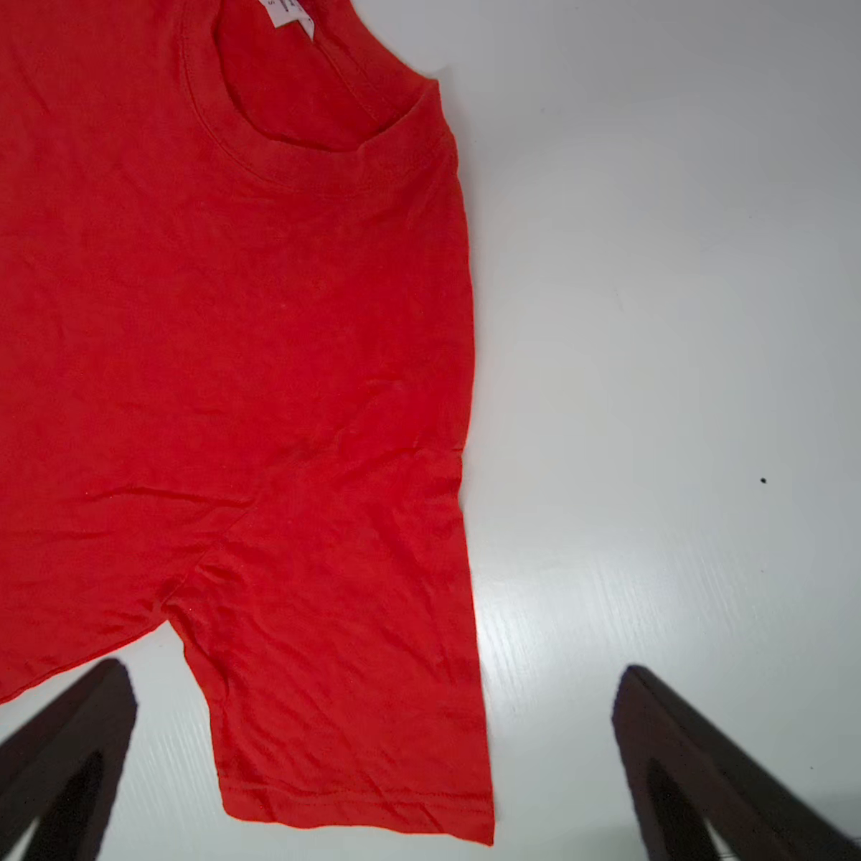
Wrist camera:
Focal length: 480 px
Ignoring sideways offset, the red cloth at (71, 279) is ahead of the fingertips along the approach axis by 0.244 meters.
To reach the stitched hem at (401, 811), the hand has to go right.
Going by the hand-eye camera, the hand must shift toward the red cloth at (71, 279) up.
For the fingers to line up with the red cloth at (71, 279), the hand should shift 0.185 meters left.
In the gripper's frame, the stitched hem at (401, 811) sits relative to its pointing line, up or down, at 0.222 meters down.
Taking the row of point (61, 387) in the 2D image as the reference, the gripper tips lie below it.
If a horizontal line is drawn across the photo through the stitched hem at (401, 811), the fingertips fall above it.
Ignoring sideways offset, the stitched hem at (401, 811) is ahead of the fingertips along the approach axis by 0.092 meters.
